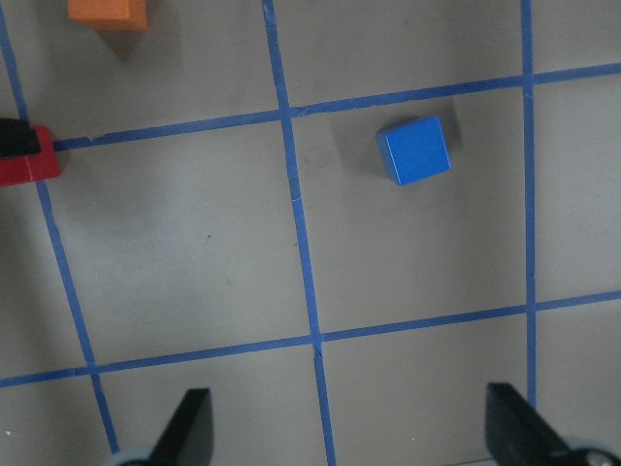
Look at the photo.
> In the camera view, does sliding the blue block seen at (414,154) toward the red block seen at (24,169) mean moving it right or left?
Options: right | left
left
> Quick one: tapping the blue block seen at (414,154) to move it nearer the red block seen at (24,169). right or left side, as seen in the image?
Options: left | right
right
